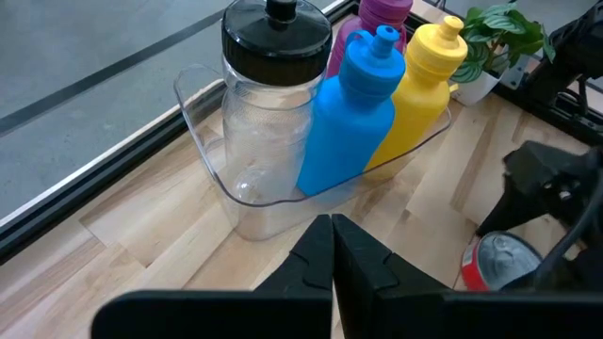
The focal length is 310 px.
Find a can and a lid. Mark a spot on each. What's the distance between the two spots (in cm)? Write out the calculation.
Can: at (501, 258), depth ≈ 32.0 cm
Lid: at (275, 29), depth ≈ 17.0 cm
Difference in the image plane ≈ 28.3 cm
Depth difference = 32.0 − 17.0 = 15.0 cm
Straight-line distance = √(difference in the image plane² + depth difference²) = √(28.3² + 15.0²) = 32.0 cm
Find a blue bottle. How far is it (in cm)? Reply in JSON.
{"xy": [352, 109], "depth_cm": 24.5}
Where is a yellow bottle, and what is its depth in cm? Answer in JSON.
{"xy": [436, 50], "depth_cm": 24.6}
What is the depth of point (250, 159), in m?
0.24
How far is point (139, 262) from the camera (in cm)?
28.8
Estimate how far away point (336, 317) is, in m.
0.29
